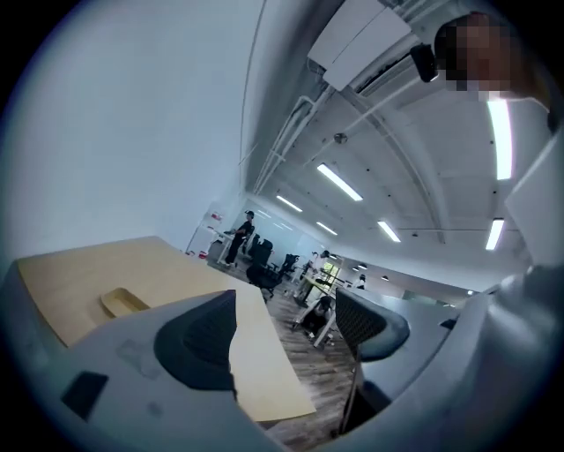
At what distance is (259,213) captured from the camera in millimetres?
5030

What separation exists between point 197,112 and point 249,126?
1.076 m

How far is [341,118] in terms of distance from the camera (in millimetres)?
1817

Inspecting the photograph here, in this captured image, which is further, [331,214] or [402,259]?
[331,214]

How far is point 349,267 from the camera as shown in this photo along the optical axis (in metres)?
5.247

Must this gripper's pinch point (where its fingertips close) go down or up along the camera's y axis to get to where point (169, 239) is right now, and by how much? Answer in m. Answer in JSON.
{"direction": "down", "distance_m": 0.086}

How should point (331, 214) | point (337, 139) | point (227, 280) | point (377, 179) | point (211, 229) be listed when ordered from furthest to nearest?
point (331, 214) > point (377, 179) > point (211, 229) > point (337, 139) > point (227, 280)

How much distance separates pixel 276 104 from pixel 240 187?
7.938ft

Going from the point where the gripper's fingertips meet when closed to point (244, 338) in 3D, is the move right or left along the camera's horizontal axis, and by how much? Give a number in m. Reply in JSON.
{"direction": "left", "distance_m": 0.171}

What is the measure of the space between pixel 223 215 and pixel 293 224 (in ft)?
10.999

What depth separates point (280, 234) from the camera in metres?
5.084

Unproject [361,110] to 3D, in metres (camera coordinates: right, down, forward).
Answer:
(1.098, -1.613, 1.354)

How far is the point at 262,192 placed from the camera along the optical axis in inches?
197.61

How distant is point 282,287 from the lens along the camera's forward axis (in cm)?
394.5

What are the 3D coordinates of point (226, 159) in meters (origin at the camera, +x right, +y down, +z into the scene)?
(-0.698, -0.813, 1.455)

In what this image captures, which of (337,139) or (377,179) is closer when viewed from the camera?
(337,139)

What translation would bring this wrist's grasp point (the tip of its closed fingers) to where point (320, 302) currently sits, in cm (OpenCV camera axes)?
(62.0, 124.3, 192.5)

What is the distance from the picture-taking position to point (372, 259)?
169.08 inches

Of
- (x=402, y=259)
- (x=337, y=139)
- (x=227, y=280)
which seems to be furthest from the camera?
(x=402, y=259)

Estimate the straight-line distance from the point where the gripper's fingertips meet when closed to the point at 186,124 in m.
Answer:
0.920

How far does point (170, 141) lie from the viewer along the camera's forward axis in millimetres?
506

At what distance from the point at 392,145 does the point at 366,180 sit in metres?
1.370

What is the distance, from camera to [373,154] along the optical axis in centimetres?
215.6

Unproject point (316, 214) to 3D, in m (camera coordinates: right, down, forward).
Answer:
(1.352, -0.442, 5.263)

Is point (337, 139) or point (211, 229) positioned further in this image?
point (211, 229)

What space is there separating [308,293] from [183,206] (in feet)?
11.040

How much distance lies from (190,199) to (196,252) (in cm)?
105.3
